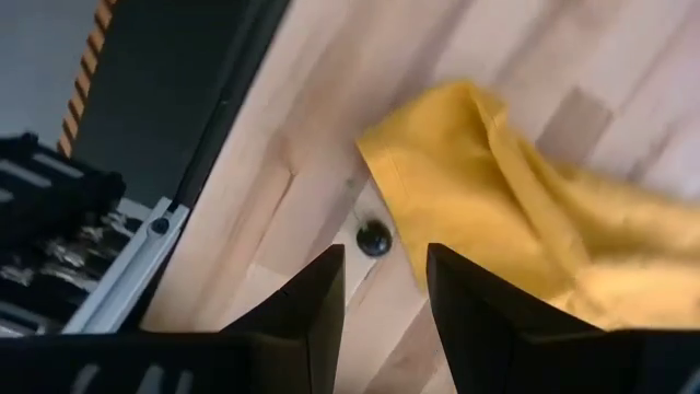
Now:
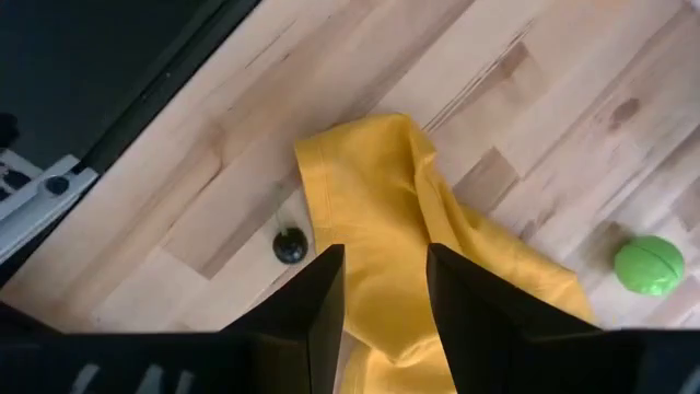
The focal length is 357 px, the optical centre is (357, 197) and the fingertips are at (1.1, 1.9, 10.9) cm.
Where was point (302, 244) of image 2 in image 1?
[385, 235]
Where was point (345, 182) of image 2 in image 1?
[414, 165]
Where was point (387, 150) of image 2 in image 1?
[452, 121]
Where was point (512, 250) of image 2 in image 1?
[621, 196]
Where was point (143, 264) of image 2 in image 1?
[243, 282]
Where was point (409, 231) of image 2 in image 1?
[494, 199]
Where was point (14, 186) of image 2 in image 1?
[132, 230]
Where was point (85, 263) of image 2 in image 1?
[199, 288]
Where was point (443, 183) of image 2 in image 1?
[523, 139]
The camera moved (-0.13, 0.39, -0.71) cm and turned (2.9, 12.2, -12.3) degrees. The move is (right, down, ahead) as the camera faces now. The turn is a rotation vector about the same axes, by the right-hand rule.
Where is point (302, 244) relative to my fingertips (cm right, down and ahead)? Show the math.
In image 1: (385, 235)
Lens distortion: small
Corrected for the turn = (385, 235) rotated by (-2.9, -12.2, 12.3) degrees = (298, 251)
Shift in y = 251 − 244 = 7 px, too small to triangulate
Depth by eye ≈ 24.5 cm
Right of the camera = (x − centre x) × depth / focal length = (302 − 357) × 24.5 / 357 = -3.8 cm
Down from the camera = (y − centre y) × depth / focal length = (244 − 197) × 24.5 / 357 = 3.2 cm
Offset = (right, down, depth) − fingertips = (-3.8, 3.2, 24.5) − (1.1, 1.9, 10.9) = (-4.9, 1.3, 13.6) cm
Would the fingertips close on that exact spot? no
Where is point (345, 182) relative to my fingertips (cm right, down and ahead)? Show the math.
In image 1: (414, 165)
Lens distortion: small
Corrected for the turn = (414, 165) rotated by (-2.9, -12.2, 12.3) degrees = (341, 188)
Shift in y = 188 − 182 = 6 px, too small to triangulate
Depth by eye ≈ 22.9 cm
Right of the camera = (x − centre x) × depth / focal length = (345 − 357) × 22.9 / 357 = -0.8 cm
Down from the camera = (y − centre y) × depth / focal length = (182 − 197) × 22.9 / 357 = -1.0 cm
Offset = (right, down, depth) − fingertips = (-0.8, -1.0, 22.9) − (1.1, 1.9, 10.9) = (-1.9, -2.9, 12.0) cm
Would the fingertips close on that exact spot? no
